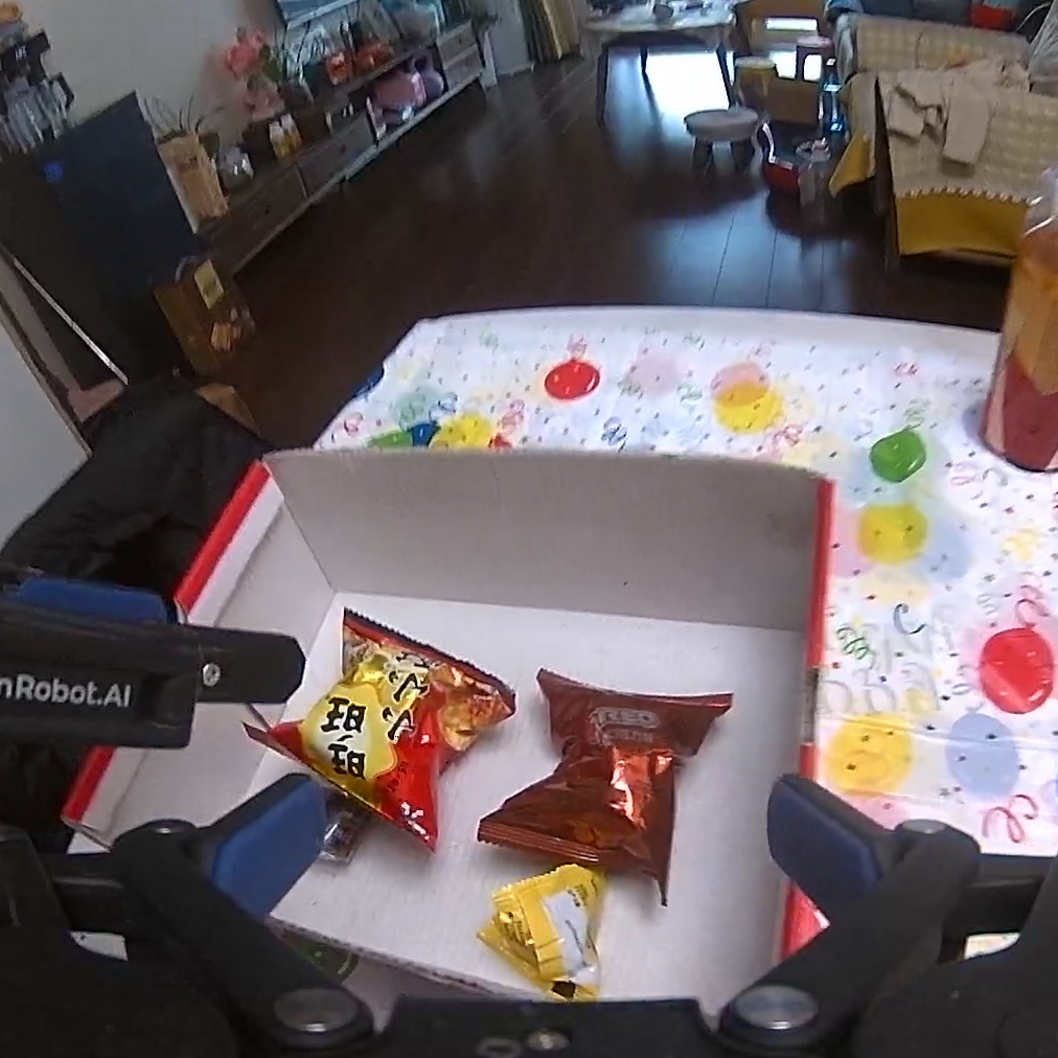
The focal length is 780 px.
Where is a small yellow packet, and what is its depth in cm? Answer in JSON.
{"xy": [548, 927], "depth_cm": 28.2}
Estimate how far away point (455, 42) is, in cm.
323.1
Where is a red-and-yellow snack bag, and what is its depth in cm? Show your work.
Pixel: (384, 738)
Endpoints: (339, 788), (429, 646)
Size in the image = sqrt((429 - 339)^2 + (788 - 646)^2) = 168 px
Physical size: about 7.6 cm
Distance from the camera = focal length * physical size / size in the image = 780 * 7.6 / 168 = 35.3 cm
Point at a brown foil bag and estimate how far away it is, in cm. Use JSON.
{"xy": [607, 781], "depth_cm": 30.2}
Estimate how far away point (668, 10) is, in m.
2.567
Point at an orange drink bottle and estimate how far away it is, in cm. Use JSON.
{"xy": [1054, 330], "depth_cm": 34.5}
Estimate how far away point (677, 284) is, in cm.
196.6
